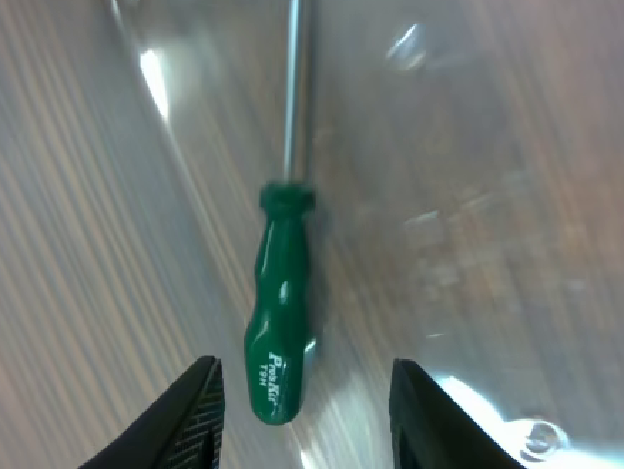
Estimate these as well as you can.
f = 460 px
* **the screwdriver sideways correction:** 0.8 cm left.
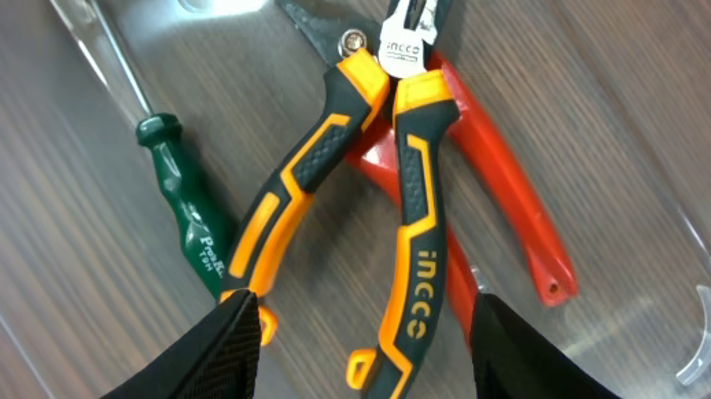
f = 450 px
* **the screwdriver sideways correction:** 5.5 cm left.
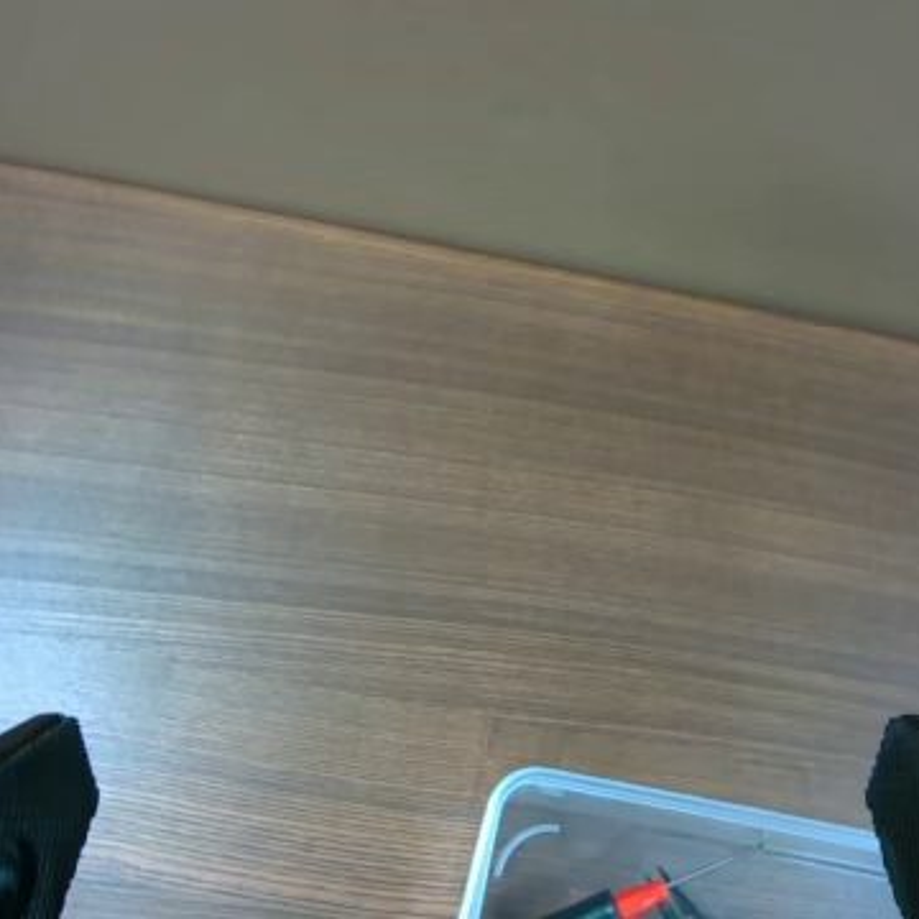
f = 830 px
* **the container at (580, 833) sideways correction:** 4.5 cm right.
